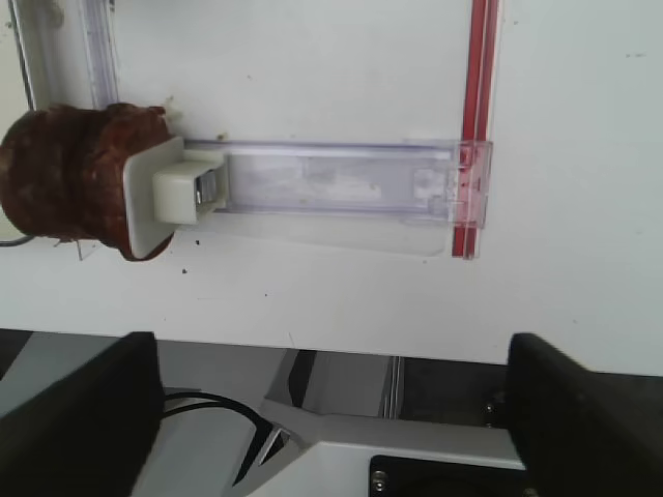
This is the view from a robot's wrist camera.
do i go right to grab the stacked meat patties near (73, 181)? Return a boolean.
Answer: false
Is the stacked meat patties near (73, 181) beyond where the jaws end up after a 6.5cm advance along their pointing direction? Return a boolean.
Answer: true
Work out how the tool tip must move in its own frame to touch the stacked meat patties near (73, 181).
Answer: 9.4cm left, 2.4cm up, 8.1cm forward
